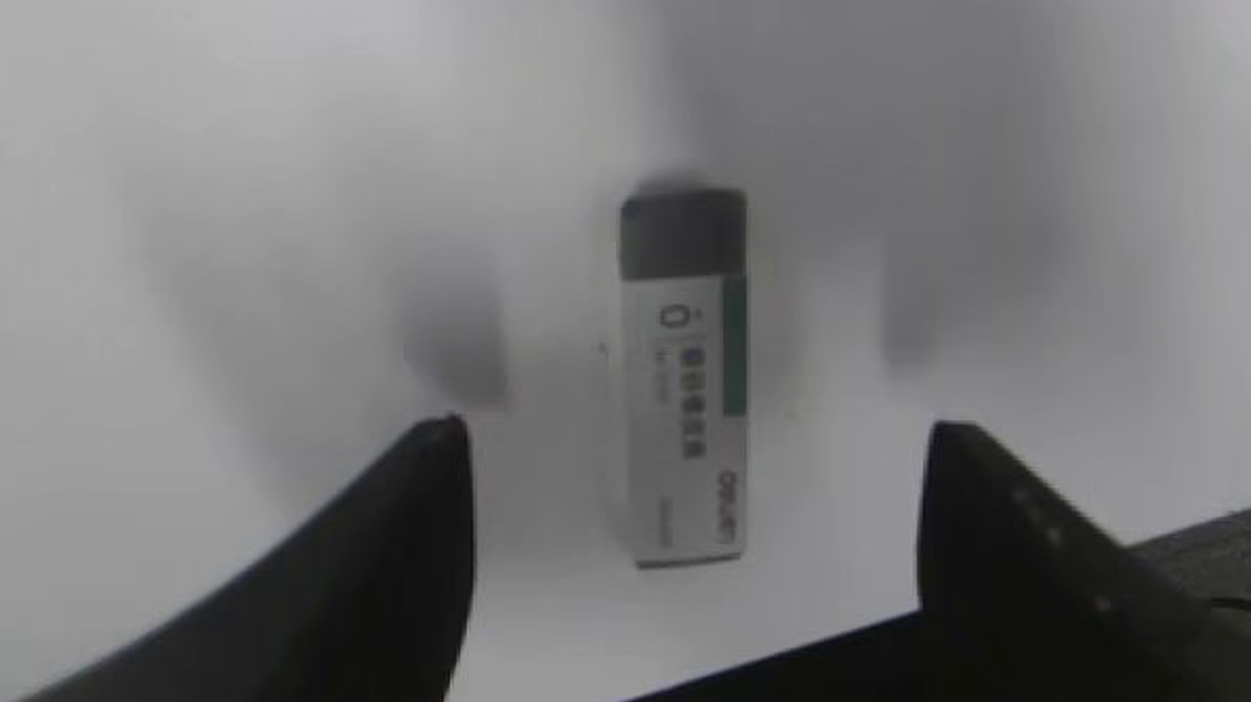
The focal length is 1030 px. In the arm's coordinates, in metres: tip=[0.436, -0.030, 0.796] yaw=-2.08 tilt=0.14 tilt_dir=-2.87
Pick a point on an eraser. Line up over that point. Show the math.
Eraser: at (684, 373)
Going straight down, the gripper lands at: (681, 434)
Offset right in the picture ≈ 0.000 m
Offset up in the picture ≈ 0.009 m
Picture right, in the arm's axes = (cos(yaw), sin(yaw)) = (cos(-2.08), sin(-2.08)) = (-0.487, -0.873)
Picture up, in the arm's axes = (-sin(yaw), cos(yaw)) = (0.873, -0.487)
Move = offset right × picture right + offset up × picture up = 0.000 × (-0.487, -0.873) + 0.009 × (0.873, -0.487) = (0.008, -0.004) m
Goal = tip + move = (0.436, -0.030) + (0.008, -0.004) = (0.444, -0.034) m
Distance to move = √(0.008² + (-0.004)²) = 0.009 m
Already lined up (within 0.02 m)? 0.009 < 0.02, so yes
